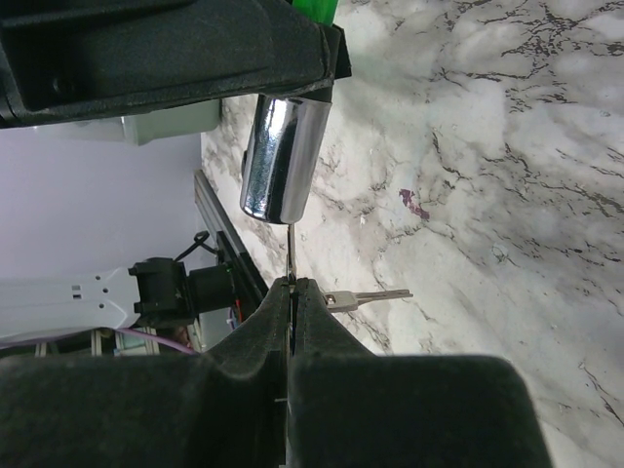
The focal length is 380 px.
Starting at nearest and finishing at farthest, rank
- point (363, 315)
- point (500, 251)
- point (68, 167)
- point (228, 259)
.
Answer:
point (500, 251), point (363, 315), point (228, 259), point (68, 167)

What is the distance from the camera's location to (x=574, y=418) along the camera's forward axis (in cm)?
13.9

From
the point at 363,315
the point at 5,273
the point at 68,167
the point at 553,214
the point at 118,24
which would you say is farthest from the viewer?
the point at 5,273

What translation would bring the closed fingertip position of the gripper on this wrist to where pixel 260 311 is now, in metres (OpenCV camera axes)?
(-0.009, 0.001, -0.042)

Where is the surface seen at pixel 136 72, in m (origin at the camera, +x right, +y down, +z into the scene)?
(-0.048, -0.044, 0.102)

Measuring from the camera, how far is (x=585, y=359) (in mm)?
133

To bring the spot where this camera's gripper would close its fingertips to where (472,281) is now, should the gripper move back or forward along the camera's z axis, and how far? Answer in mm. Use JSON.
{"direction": "forward", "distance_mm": 24}

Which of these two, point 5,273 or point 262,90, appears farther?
point 5,273

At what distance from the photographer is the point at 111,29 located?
0.328 ft

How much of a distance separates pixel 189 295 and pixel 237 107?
9.81 inches

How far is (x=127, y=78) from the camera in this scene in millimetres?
103

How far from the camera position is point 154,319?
0.47 meters

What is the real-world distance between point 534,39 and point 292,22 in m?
0.09

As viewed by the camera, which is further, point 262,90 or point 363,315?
point 363,315

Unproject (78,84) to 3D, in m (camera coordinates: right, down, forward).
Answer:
(-0.065, -0.042, 0.104)

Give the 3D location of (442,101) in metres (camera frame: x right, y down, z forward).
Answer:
(0.058, -0.061, 0.172)

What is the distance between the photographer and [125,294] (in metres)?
0.45

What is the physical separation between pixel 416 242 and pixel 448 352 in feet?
0.19

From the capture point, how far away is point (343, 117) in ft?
0.81

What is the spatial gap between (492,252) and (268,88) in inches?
4.55

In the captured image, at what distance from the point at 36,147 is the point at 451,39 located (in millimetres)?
683

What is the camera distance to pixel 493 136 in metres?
0.15

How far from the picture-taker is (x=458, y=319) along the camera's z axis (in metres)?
0.18

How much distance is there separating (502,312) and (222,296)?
42.6 centimetres

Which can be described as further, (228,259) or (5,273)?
(5,273)

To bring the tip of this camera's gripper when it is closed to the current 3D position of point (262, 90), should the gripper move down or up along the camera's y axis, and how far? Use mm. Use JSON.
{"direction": "up", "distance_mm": 58}

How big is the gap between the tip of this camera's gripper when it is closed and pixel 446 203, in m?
0.08
